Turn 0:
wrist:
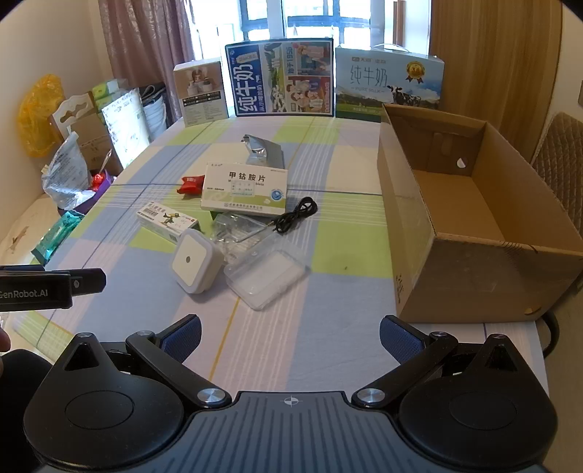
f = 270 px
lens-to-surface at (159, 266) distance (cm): 36.0
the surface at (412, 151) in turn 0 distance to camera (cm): 45.3
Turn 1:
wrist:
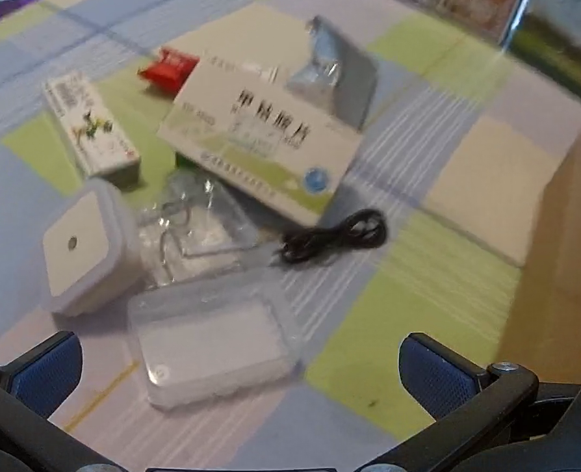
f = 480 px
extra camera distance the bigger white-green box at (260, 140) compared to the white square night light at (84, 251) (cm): 6.6
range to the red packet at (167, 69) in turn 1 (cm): 39.7
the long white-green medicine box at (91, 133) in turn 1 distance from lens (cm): 32.4
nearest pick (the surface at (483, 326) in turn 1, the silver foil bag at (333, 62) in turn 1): surface at (483, 326) in turn 1
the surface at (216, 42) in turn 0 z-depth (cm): 201.2
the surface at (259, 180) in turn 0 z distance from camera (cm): 38.6
